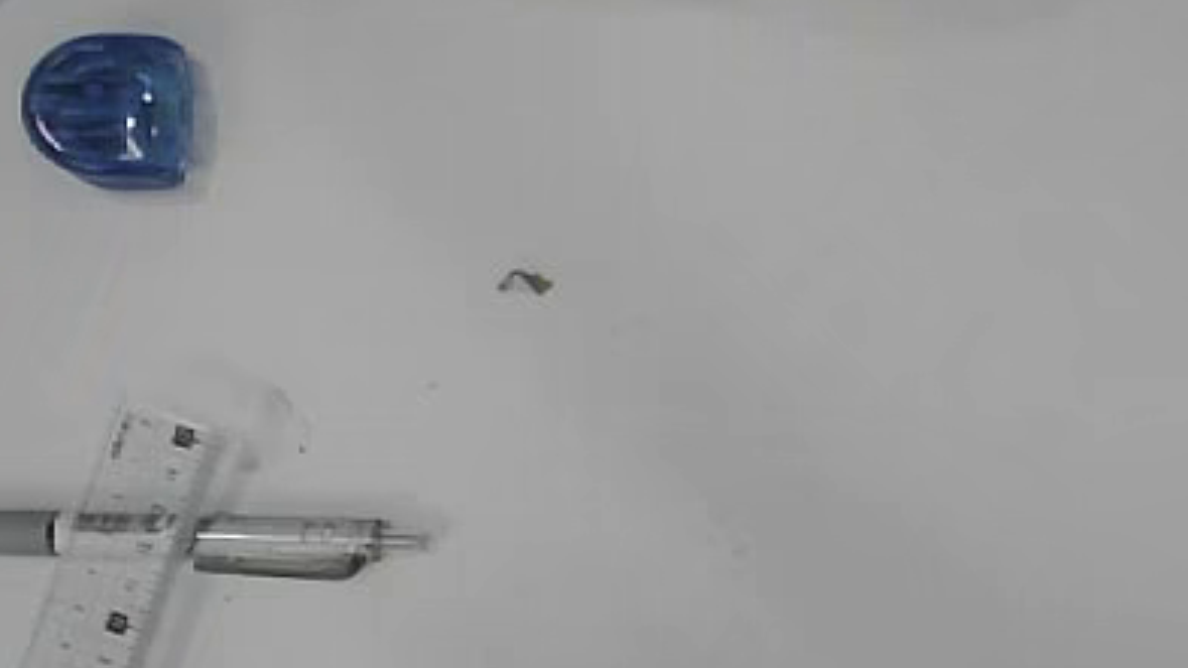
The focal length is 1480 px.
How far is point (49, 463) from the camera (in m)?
0.39
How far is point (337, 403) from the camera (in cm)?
38.5
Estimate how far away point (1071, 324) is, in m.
0.37
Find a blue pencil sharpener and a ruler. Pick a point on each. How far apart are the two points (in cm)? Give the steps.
Blue pencil sharpener: at (110, 113), depth ≈ 37.5 cm
Ruler: at (125, 612), depth ≈ 37.7 cm
Offset in the image plane ≈ 12.6 cm
Depth offset = 37.7 − 37.5 = 0.2 cm
Distance = √(offset in the image plane² + depth offset²) = √(12.6² + 0.2²) = 12.6 cm
